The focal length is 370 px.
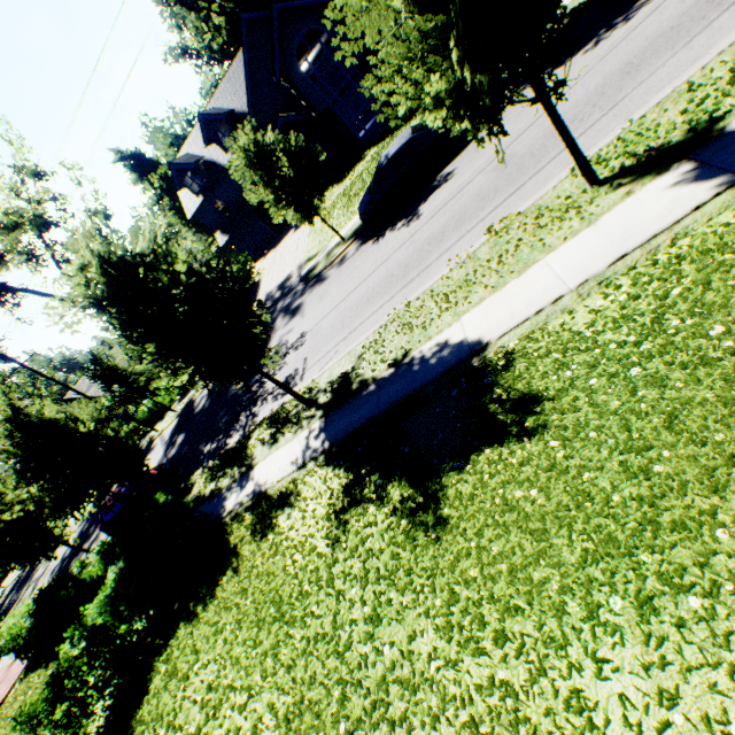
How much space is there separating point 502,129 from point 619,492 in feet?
17.5

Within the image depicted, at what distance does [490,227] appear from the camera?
8336 mm

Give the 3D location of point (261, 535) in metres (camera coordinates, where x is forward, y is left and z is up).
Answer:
(7.97, 2.30, -3.65)

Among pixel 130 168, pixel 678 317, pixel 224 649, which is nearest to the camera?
pixel 678 317

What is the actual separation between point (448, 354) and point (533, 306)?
1.67 metres

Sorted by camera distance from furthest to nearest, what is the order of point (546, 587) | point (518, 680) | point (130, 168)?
point (130, 168) → point (546, 587) → point (518, 680)

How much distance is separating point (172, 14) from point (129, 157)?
72.4 feet

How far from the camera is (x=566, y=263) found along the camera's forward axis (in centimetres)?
596

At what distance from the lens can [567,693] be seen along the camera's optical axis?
2.74 m

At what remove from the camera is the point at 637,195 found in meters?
5.66

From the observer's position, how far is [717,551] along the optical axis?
266cm

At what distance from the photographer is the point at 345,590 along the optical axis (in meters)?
5.16

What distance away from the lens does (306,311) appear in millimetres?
16453

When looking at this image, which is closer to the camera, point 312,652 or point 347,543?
point 312,652

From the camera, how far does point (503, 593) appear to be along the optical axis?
352 centimetres

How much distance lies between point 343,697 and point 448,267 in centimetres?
825

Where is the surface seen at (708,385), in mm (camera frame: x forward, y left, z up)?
(3385, -3136, -164)

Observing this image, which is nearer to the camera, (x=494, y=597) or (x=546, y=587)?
(x=546, y=587)

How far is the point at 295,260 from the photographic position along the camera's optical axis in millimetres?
24891

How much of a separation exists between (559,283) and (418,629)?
5204 millimetres

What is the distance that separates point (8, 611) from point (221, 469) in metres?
38.0

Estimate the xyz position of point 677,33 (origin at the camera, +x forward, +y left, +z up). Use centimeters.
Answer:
(756, -637, 687)

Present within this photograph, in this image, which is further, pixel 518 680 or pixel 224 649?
pixel 224 649
